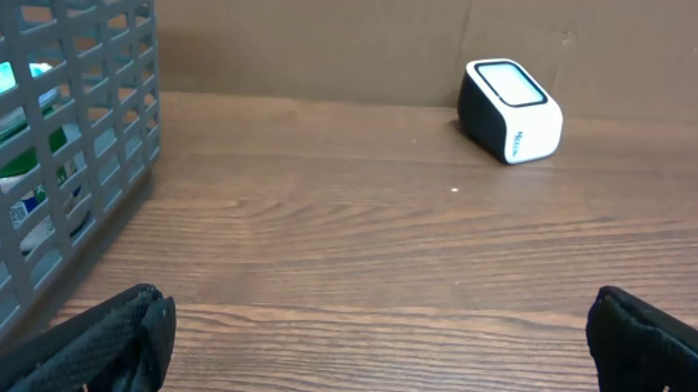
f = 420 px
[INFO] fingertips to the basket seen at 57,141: 0.25 m
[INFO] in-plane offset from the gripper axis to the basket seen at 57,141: 0.19 m to the left and 0.03 m down
